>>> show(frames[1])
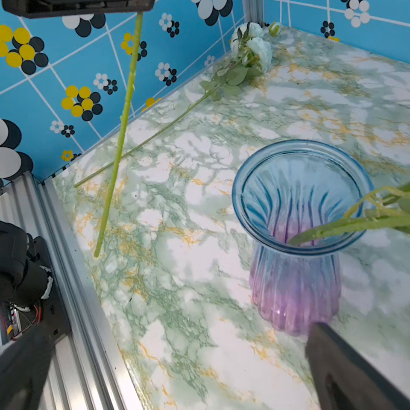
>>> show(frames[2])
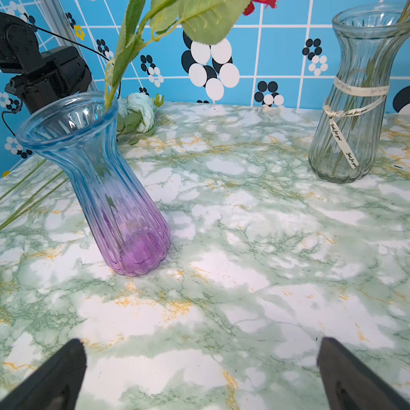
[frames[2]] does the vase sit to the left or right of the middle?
Left.
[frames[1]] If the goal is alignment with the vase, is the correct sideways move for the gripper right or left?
Right.
